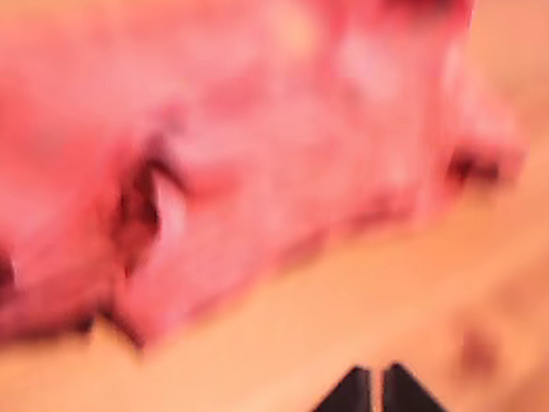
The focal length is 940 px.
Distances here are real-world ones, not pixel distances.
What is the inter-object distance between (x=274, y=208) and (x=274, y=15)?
0.125 meters

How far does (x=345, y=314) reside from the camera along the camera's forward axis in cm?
35.9

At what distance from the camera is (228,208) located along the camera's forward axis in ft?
1.238

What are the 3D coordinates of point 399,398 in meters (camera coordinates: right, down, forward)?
(0.016, 0.024, 0.118)

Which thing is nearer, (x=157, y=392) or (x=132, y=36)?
(x=157, y=392)

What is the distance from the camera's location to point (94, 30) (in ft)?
1.384

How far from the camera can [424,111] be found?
0.454 m

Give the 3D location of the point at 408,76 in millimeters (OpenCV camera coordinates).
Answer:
(67, -65, 467)

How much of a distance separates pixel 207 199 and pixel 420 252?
9.1cm

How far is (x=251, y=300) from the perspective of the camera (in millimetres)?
351

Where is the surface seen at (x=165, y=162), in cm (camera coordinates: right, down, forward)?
(-4.2, -1.7, 37.5)

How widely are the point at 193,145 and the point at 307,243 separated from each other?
6.4cm

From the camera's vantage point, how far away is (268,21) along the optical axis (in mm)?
462

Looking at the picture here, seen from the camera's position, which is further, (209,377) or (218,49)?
(218,49)

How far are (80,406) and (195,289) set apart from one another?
6.2 cm

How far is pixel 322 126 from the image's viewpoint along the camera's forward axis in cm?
42.4

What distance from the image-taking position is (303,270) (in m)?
0.367

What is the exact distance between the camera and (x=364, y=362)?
0.348 m

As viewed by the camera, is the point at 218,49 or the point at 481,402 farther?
the point at 218,49

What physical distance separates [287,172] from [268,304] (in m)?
0.069

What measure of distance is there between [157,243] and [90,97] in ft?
0.254
